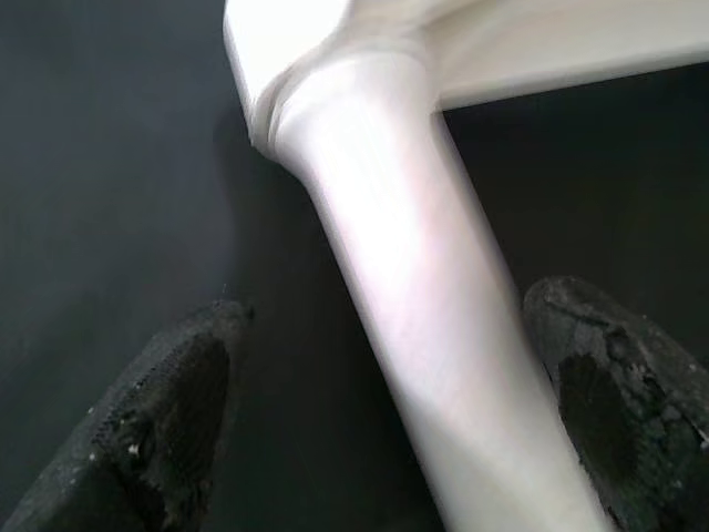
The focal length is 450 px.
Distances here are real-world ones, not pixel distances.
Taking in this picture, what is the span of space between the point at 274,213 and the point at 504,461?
85 millimetres

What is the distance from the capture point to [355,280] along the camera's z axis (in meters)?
0.103

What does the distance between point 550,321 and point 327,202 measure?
0.055 m

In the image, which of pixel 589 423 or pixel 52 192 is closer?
pixel 589 423

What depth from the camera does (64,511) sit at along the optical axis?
0.053 m

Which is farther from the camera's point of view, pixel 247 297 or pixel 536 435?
pixel 247 297

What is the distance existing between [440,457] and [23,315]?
0.103 meters

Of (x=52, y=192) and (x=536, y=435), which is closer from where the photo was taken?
(x=536, y=435)

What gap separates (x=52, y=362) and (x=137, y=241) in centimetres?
3.6

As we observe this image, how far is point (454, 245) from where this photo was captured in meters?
0.100

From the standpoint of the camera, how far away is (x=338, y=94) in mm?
104

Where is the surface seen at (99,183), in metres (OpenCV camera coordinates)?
(-0.070, -0.021, 0.123)

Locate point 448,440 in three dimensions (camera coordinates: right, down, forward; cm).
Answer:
(1.9, 3.6, 8.9)

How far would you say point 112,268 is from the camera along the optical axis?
0.117 metres

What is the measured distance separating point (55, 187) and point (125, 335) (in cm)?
4.6

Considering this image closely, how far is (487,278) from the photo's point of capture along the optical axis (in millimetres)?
100

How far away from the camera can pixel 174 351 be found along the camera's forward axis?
0.073 m

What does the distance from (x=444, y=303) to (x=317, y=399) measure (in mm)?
37

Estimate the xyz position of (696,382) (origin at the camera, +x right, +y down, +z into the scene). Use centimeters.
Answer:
(4.6, 1.7, 6.1)

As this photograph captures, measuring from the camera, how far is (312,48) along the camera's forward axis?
10.5 centimetres

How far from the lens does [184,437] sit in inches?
2.73
